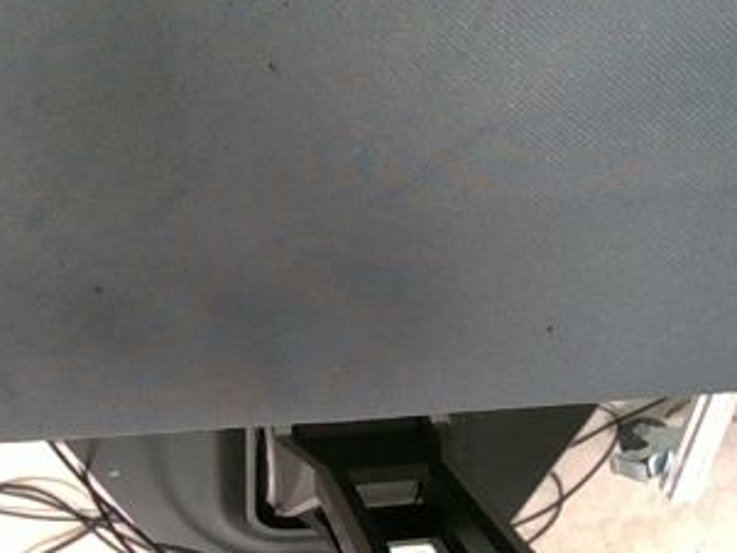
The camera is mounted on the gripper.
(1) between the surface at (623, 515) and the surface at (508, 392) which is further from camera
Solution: surface at (623, 515)
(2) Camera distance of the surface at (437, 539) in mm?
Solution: 783
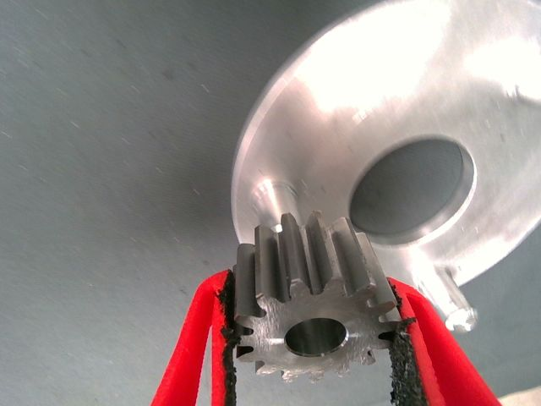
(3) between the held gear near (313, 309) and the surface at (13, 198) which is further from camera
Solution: surface at (13, 198)
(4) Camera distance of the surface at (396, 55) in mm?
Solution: 96
